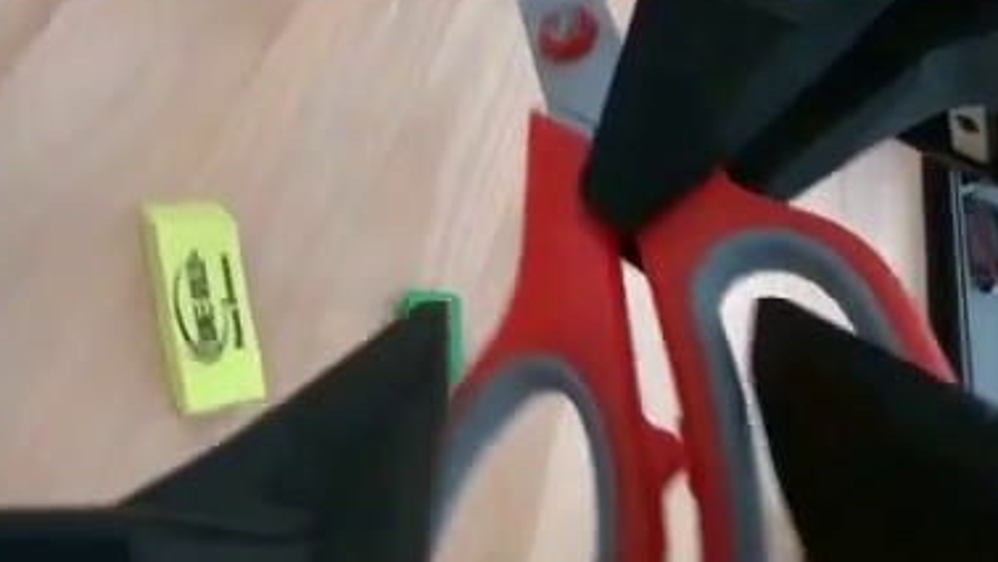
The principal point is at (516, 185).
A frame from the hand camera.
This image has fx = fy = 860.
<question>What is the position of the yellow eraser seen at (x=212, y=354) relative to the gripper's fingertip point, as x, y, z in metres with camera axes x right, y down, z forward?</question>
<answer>(-0.080, 0.020, 0.084)</answer>
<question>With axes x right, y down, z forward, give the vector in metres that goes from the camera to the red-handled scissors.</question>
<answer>(0.028, 0.006, 0.113)</answer>
